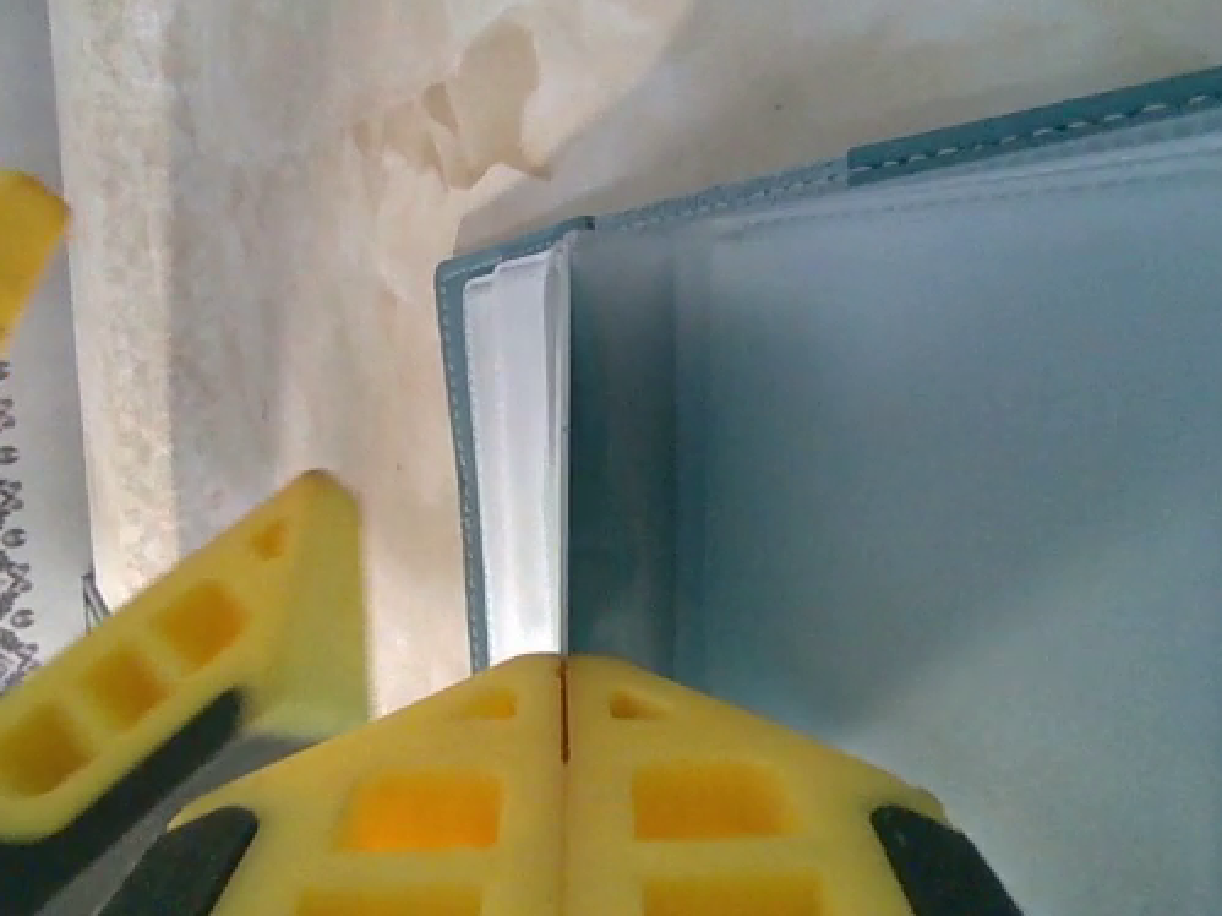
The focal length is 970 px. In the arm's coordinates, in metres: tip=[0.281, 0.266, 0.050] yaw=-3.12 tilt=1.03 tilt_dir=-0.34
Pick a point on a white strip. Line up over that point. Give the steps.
White strip: pixel (515, 456)
Spot straight below the gripper: (794, 629)
Offset right in the picture ~ -0.060 m
Offset up in the picture ~ 0.007 m
Picture right, in the arm's axes = (cos(yaw), sin(yaw)) = (cos(-3.12), sin(-3.12)) = (-1.000, -0.022)
Picture up, in the arm's axes = (-sin(yaw), cos(yaw)) = (0.022, -1.000)
Move = offset right * picture right + offset up * picture up = -0.060 * (-1.000, -0.022) + 0.007 * (0.022, -1.000) = (0.060, -0.006) m
Goal = tip + move = (0.281, 0.266) + (0.060, -0.006) = (0.341, 0.260) m
Distance to move = sqrt(0.060**2 + (-0.006)**2) = 0.060 m
Lined up before moving (within 0.02 m)? 0.060 >= 0.02, so no
